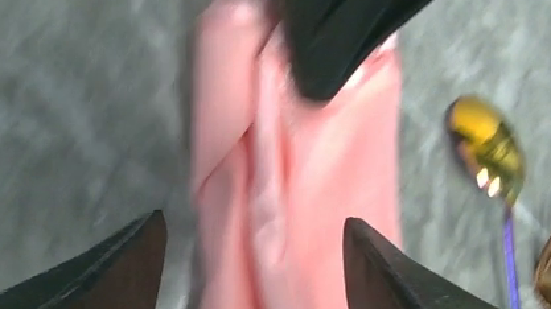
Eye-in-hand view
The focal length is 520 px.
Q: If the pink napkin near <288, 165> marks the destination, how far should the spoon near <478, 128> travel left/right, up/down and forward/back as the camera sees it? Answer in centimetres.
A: left: 9.6 cm, down: 1.9 cm, back: 5.4 cm
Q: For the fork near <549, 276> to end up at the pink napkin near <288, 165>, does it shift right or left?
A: left
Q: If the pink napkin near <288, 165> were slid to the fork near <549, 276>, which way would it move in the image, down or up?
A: down
